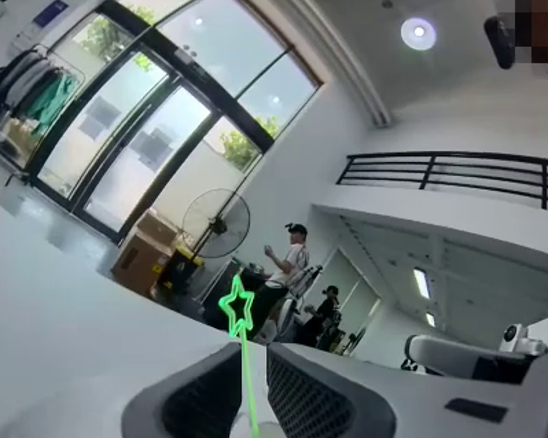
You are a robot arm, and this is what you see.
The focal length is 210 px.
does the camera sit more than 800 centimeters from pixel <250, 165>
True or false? False
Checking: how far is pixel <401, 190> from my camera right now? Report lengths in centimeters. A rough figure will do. 267 centimeters
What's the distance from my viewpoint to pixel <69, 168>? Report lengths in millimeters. 1986 millimeters
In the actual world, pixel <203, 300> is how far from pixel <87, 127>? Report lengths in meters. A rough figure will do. 2.83 meters
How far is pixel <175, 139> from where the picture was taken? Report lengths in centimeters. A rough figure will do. 271 centimeters
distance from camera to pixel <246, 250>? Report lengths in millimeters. 3252 millimeters
